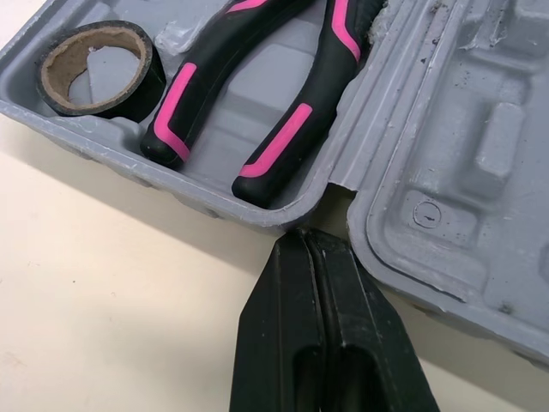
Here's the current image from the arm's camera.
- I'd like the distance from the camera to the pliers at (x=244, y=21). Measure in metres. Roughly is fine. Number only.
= 0.11
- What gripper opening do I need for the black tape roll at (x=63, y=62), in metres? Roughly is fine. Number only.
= 0.04
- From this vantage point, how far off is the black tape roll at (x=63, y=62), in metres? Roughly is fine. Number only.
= 0.12
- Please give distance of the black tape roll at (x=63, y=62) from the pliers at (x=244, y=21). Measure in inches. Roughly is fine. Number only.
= 3
